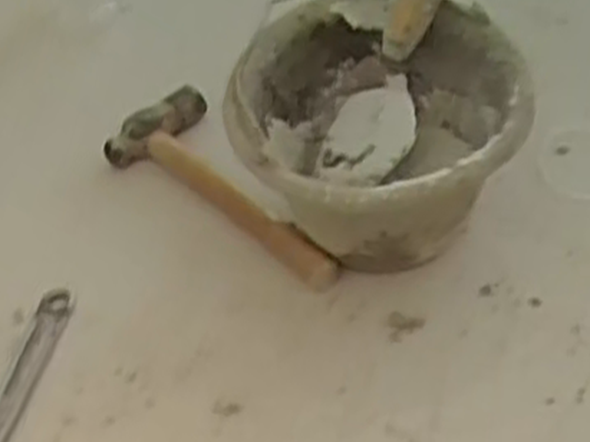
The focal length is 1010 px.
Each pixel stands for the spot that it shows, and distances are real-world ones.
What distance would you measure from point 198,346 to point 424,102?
312mm

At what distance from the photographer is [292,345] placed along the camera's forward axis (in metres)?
0.886

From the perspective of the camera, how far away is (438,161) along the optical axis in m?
0.984

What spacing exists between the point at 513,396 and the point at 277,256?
0.252 m

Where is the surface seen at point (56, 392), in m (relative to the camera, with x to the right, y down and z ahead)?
(-0.206, 0.149, 0.885)

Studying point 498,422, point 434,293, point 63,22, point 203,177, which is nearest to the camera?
point 498,422

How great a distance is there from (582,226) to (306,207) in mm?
296

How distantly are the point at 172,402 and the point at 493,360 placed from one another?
27.6cm

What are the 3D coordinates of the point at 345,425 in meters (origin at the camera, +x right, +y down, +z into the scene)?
(0.041, 0.169, 0.829)

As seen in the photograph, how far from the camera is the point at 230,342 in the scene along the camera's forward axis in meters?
0.887

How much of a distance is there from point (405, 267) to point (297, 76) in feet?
0.640

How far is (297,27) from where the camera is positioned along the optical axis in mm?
904

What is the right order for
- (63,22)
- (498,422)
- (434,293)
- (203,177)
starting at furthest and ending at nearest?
1. (63,22)
2. (203,177)
3. (434,293)
4. (498,422)

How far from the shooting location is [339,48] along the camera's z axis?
0.940m

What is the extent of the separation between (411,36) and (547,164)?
0.190 metres

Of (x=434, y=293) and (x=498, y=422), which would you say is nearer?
(x=498, y=422)

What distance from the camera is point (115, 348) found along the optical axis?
0.905m

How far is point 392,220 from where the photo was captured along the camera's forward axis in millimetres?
825

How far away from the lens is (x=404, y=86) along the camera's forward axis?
2.999 ft

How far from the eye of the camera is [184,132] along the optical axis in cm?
104.8

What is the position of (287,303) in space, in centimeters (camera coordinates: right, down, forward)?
(-0.6, 7.5, 91.7)

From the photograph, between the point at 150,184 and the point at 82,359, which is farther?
the point at 150,184

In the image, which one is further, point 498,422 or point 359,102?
point 359,102
